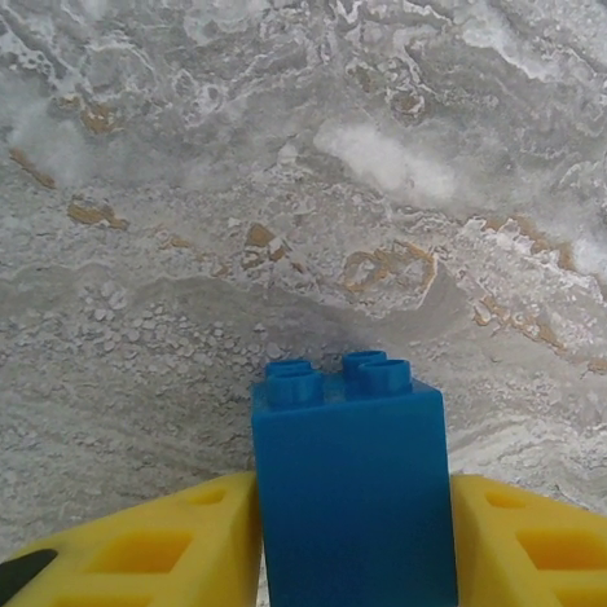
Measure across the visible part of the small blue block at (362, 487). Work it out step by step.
Real size ≈ 3.1 cm
Edges: (260, 496), (448, 480)
Apparent size = √((448 - 260)² + (496 - 480)²) = 189 px
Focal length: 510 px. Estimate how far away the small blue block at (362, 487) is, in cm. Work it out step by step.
Distance from the camera = focal length · real size / apparent size = 510 · 3.1 / 189 = 8.4 cm
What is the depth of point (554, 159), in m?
0.123
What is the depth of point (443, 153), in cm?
11.7
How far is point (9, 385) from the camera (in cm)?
10.1
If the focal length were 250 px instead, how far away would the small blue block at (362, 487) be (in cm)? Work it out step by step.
Distance from the camera = focal length · real size / apparent size = 250 · 3.1 / 189 = 4.1 cm
